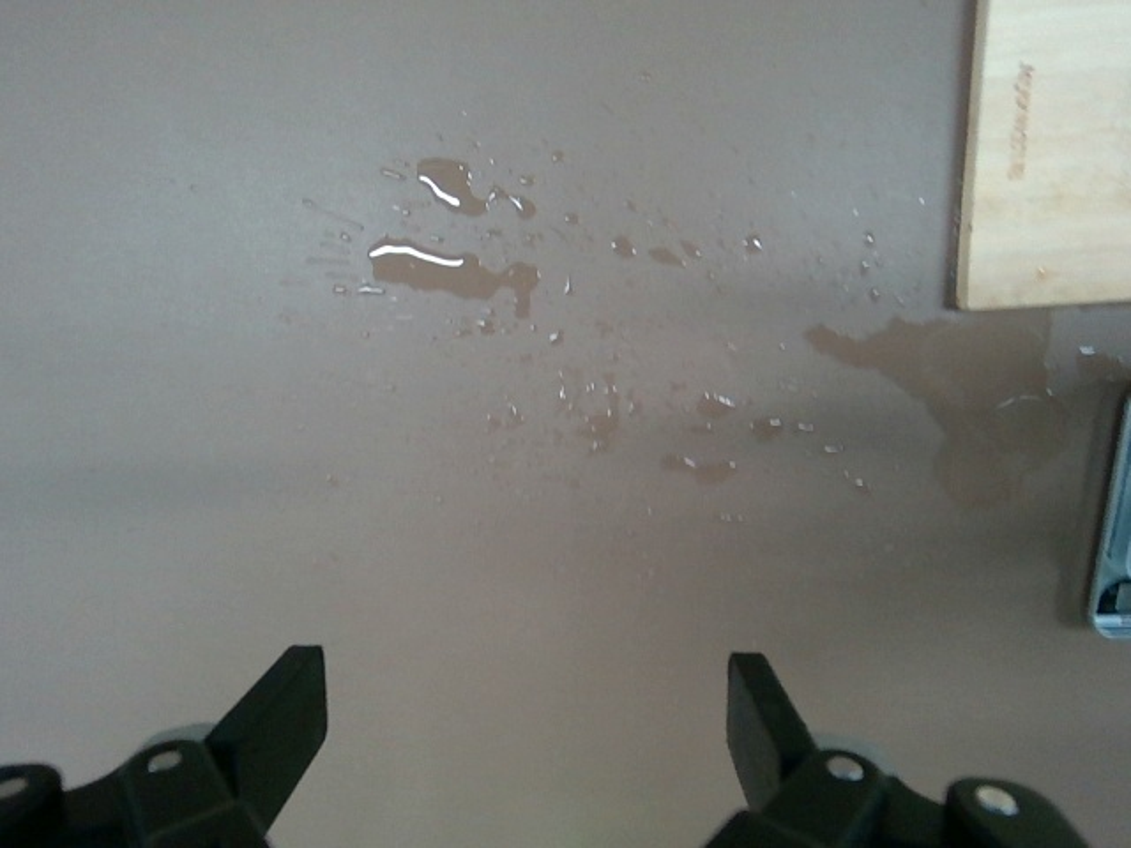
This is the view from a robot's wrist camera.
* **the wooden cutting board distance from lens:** 452 mm
